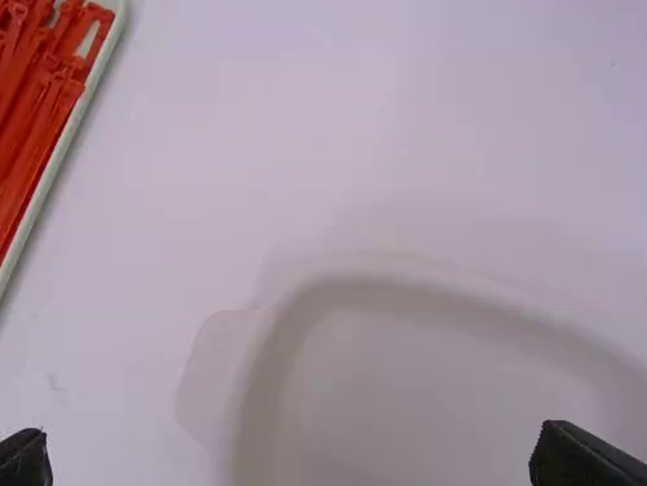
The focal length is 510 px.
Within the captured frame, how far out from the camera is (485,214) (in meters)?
0.283

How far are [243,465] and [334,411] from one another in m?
0.053

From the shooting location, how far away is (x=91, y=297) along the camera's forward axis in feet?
0.901

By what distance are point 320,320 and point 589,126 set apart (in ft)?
0.614

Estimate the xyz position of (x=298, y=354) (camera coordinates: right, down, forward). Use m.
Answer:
(-0.013, 0.058, 0.260)

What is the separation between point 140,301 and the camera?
27.3 cm

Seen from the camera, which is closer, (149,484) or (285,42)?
(149,484)

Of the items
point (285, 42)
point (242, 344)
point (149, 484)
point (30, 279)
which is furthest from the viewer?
point (285, 42)

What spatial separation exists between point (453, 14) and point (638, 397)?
0.777 ft

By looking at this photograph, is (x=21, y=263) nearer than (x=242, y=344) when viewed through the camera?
No

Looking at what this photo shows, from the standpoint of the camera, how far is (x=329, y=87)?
0.309 meters

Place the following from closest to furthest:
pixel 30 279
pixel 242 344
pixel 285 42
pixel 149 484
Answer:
pixel 242 344 < pixel 149 484 < pixel 30 279 < pixel 285 42

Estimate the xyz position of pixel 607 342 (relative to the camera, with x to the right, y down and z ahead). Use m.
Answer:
(0.142, 0.050, 0.260)

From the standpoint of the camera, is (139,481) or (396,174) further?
(396,174)

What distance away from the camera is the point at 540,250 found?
0.276m

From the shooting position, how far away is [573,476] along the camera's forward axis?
0.083 metres

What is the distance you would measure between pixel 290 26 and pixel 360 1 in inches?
1.83

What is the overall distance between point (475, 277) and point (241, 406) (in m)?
0.139

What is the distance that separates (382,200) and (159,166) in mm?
131

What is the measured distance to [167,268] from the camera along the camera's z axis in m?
0.278

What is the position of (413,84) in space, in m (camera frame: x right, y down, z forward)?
(0.053, -0.093, 0.308)

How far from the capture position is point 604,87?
30.4 cm

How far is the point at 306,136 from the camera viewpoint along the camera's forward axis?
30.0 cm
